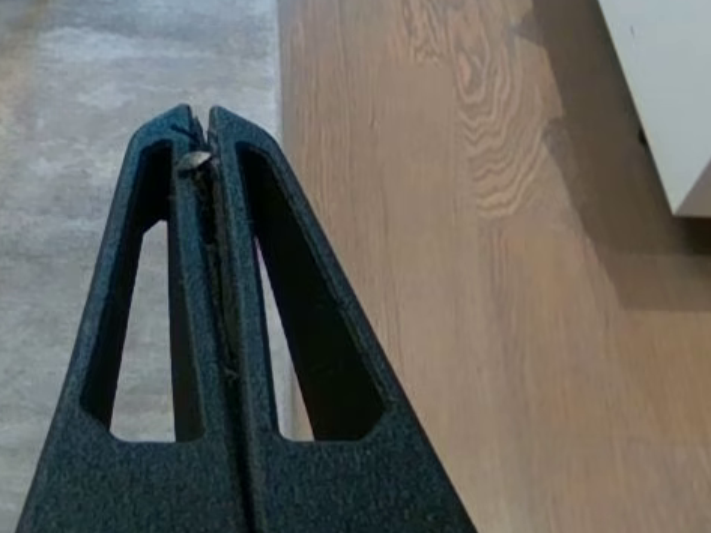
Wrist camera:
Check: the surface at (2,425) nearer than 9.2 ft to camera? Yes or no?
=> yes
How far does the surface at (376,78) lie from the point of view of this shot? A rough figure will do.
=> 5 ft
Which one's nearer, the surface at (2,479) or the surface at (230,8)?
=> the surface at (2,479)
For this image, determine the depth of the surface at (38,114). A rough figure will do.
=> 5 ft
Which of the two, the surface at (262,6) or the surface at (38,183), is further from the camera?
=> the surface at (262,6)
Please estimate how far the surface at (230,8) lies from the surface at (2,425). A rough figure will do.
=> 3 ft
